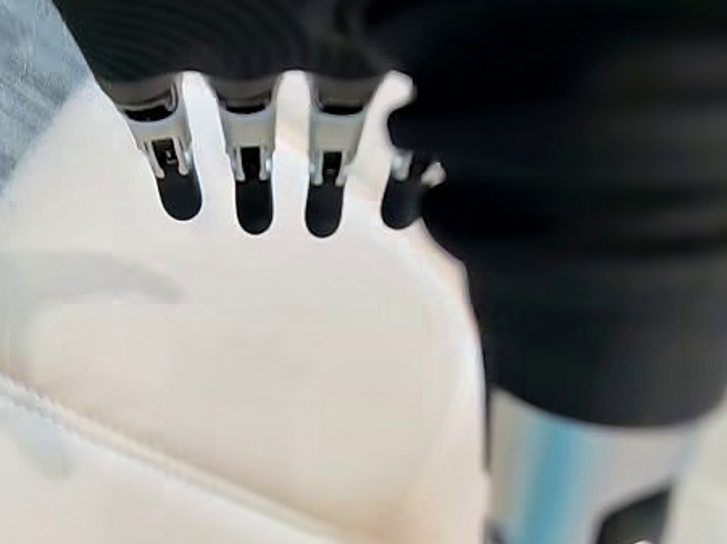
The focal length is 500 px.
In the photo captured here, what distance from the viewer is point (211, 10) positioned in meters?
0.068

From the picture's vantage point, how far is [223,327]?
25.6 cm

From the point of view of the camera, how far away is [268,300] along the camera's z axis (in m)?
0.270

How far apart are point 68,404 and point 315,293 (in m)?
0.134

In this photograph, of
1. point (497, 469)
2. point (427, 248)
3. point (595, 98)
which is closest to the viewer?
point (595, 98)

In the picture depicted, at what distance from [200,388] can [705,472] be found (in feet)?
1.492

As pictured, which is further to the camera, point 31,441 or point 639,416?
point 31,441

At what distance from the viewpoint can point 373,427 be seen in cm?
31.0

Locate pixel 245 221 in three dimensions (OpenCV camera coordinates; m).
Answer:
(-0.046, -0.019, 0.194)

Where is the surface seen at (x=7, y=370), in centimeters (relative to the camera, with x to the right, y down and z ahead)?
(-15.4, 4.3, 20.7)

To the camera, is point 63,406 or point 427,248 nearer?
point 63,406

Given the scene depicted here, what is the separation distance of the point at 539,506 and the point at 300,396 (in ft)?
0.721

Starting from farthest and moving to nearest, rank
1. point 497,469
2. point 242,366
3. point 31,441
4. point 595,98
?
point 242,366, point 31,441, point 497,469, point 595,98

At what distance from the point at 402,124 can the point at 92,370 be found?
0.706ft

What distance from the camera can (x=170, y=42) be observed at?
3.02 inches

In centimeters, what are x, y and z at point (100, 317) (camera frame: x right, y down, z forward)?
(-12.1, 2.1, 22.5)

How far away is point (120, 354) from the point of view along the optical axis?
0.751 ft

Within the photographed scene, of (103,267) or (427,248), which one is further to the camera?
(427,248)

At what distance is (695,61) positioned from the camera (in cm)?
4.3

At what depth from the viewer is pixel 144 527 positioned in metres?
0.233

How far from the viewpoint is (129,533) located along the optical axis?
0.752ft

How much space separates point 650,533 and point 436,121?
7.3cm

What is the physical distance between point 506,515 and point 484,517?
32.4 centimetres
